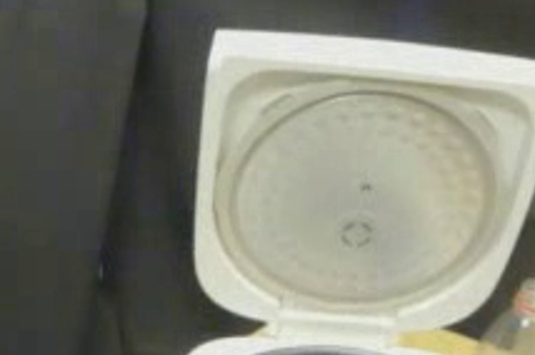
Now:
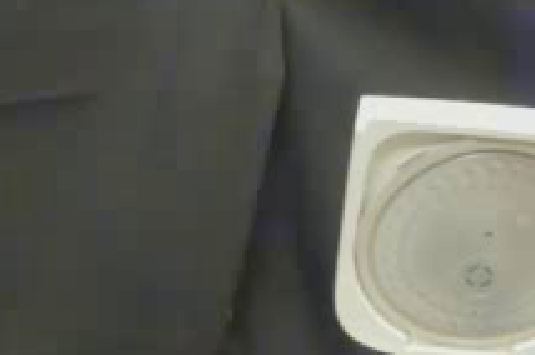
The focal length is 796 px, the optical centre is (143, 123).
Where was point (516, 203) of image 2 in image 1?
[396, 151]
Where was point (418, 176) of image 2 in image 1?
[284, 121]
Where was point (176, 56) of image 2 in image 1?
out of view
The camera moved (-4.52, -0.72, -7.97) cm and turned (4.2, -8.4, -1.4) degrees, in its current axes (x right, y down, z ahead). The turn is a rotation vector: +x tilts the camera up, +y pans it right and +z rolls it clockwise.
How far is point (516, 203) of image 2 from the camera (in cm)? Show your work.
In image 1: (396, 151)
Lens distortion: too large to triangulate
Estimated depth ≈ 60.5 cm
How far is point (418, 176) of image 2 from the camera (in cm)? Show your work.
In image 1: (284, 121)
Lens distortion: too large to triangulate
Estimated depth ≈ 61.9 cm
